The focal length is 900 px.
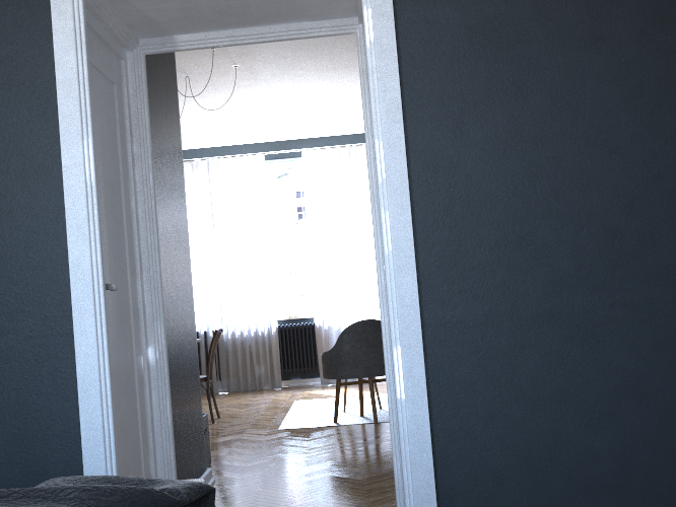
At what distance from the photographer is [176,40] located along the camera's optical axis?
13.2 feet

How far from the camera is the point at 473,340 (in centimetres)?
303

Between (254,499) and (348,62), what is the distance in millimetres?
4311

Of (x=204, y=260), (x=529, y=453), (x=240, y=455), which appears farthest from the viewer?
(x=204, y=260)

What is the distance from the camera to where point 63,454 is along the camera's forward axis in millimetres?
3036

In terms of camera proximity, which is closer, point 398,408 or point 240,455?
point 398,408

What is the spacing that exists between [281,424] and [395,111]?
15.5 ft

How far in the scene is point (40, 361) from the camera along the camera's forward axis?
3.05 m

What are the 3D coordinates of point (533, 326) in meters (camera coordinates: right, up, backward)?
(0.65, -0.24, -3.03)

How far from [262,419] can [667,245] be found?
5278 millimetres

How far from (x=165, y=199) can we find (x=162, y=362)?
3.26 feet

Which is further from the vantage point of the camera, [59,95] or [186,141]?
[186,141]

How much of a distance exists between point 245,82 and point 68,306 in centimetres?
531

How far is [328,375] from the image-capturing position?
23.6 feet

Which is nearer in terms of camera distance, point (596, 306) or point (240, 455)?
point (596, 306)

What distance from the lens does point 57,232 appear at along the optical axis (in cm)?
307

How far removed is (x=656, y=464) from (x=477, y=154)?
3.86 feet

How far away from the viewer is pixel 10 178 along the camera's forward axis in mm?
3085

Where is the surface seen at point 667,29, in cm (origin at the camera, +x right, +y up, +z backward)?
(110, 75, -307)

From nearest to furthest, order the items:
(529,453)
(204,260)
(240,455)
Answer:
(529,453), (240,455), (204,260)

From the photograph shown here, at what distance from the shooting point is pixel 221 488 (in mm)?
4917

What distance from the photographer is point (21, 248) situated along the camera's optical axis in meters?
3.07

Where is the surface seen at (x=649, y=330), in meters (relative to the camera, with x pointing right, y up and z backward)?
(1.02, -0.25, -3.02)
